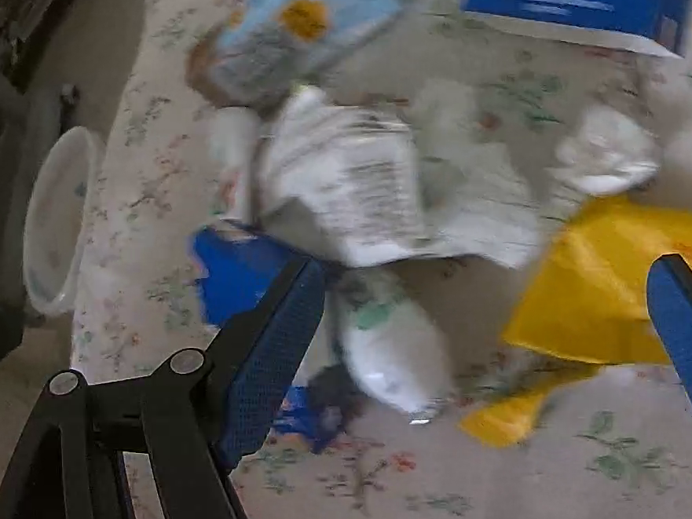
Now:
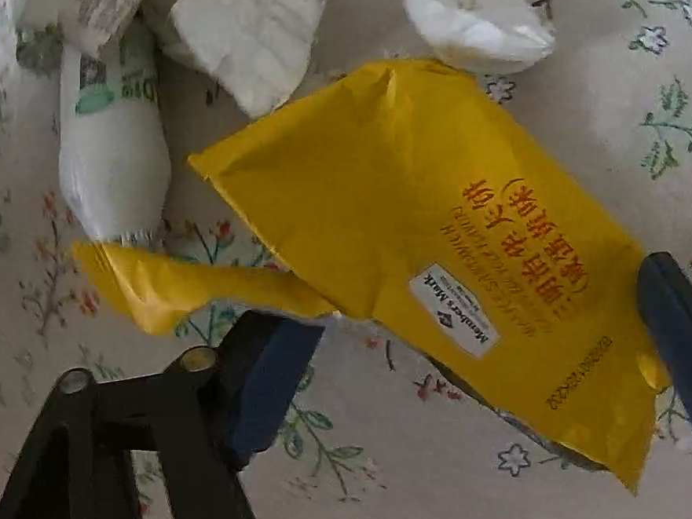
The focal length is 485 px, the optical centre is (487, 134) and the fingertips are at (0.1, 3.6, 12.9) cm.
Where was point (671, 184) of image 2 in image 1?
out of view
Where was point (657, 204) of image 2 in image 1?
out of view
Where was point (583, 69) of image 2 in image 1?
[689, 141]
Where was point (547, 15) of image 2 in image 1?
[649, 115]
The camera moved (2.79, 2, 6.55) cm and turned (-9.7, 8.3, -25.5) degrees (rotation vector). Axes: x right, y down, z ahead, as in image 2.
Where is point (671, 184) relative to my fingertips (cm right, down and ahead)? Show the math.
In image 1: out of view, so can't triangulate
Depth by eye ≈ 13.8 cm
Right of the camera ≈ 5.5 cm
Down from the camera ≈ 1.5 cm
Offset = (right, down, depth) - fingertips = (5.5, 1.5, 13.8) - (0.1, 3.6, 12.9) = (5.4, -2.1, 0.9) cm
Between the fingers? no
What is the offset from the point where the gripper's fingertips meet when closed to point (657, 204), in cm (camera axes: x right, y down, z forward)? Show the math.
In image 1: out of view, so can't triangulate
Depth by eye ≈ 13.6 cm
Right of the camera ≈ 5.0 cm
Down from the camera ≈ 2.1 cm
Offset = (right, down, depth) - fingertips = (5.0, 2.1, 13.6) - (0.1, 3.6, 12.9) = (4.9, -1.5, 0.7) cm
Between the fingers? maybe
